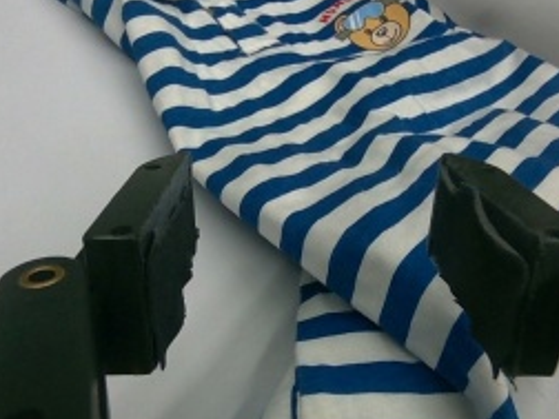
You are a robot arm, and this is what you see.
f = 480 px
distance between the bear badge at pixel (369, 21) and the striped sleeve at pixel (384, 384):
0.209 metres.
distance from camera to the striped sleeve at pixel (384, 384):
0.144 metres.
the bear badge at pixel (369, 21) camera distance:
0.276 metres.
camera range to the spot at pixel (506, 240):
0.081 metres.
